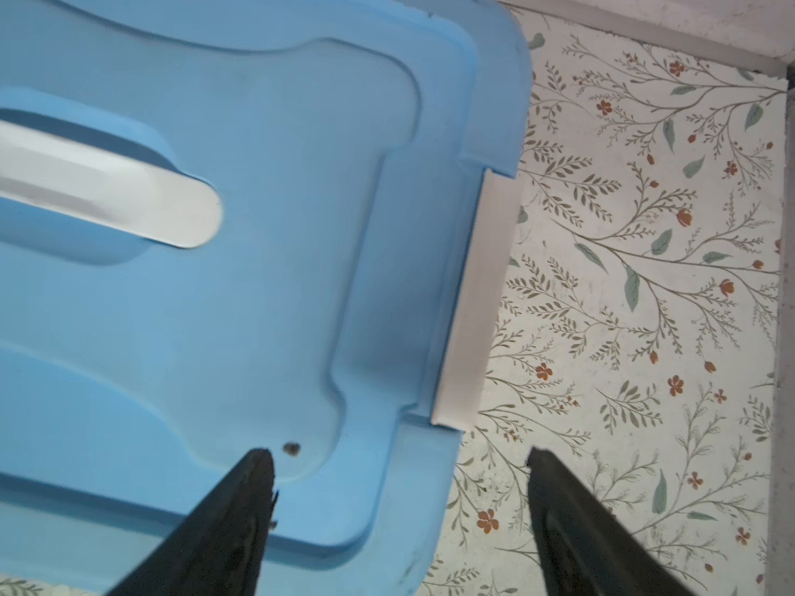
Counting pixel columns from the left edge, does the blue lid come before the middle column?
yes
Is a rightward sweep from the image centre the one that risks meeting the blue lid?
no
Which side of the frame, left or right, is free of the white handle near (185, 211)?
right
